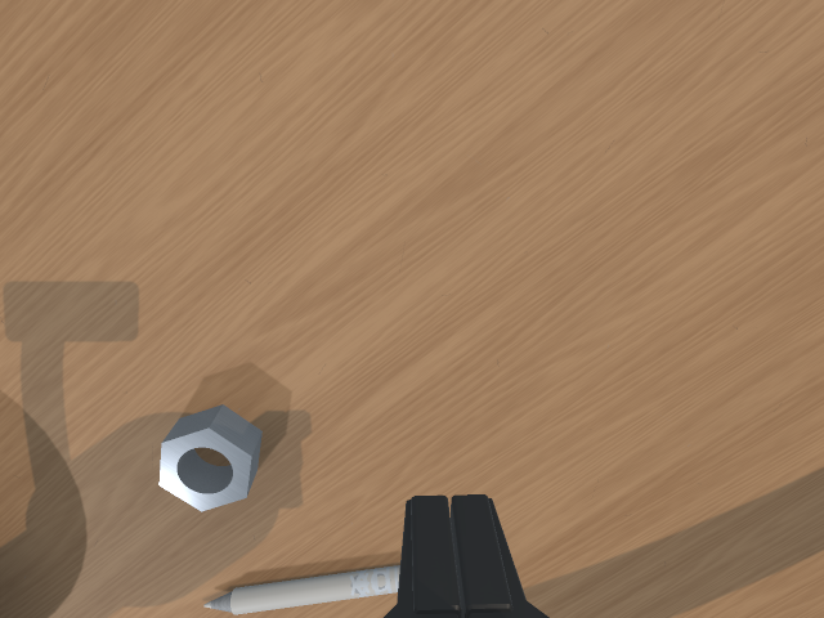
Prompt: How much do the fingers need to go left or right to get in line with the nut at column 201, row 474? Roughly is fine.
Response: 10cm to the left

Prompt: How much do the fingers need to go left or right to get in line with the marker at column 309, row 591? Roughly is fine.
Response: 6cm to the left

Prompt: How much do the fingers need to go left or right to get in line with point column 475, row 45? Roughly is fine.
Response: 2cm to the right

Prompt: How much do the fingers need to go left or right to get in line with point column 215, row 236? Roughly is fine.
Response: 9cm to the left

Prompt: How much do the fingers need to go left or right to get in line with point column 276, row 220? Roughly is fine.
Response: 6cm to the left

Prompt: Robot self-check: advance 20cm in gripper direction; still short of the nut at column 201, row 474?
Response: No

